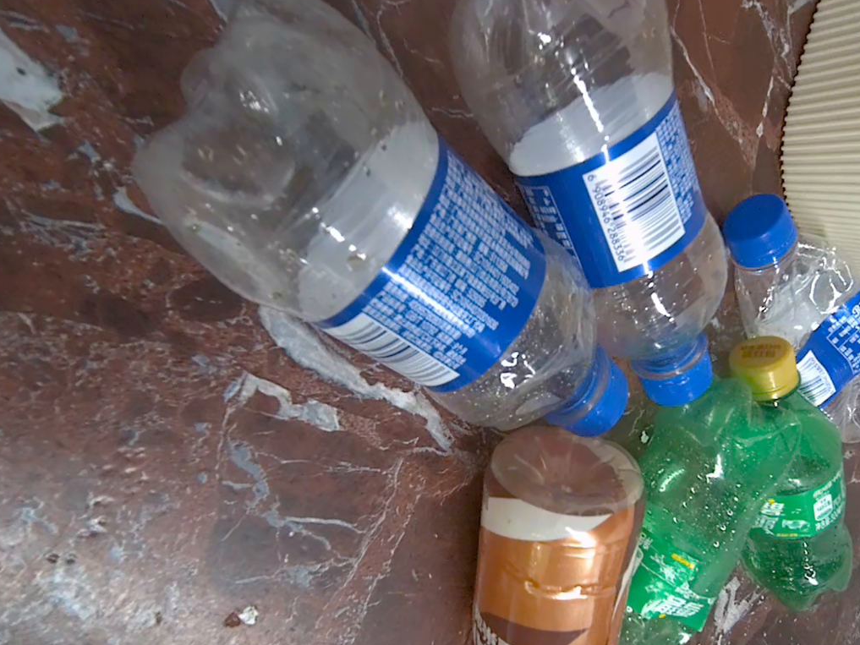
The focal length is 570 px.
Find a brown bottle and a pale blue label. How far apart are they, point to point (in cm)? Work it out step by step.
Brown bottle: pixel (564, 500), depth ≈ 18.6 cm
Pale blue label: pixel (440, 314), depth ≈ 14.0 cm
Offset across the image ≈ 6.2 cm
Depth offset = 18.6 − 14.0 = 4.6 cm
Distance = √(offset across the image² + depth offset²) = √(6.2² + 4.6²) = 7.7 cm
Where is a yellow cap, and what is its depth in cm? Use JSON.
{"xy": [762, 360], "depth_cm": 27.3}
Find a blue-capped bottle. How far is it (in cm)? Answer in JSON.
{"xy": [558, 32], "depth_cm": 14.7}
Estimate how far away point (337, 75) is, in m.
0.113
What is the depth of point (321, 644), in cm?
20.4
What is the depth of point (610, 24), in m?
0.149
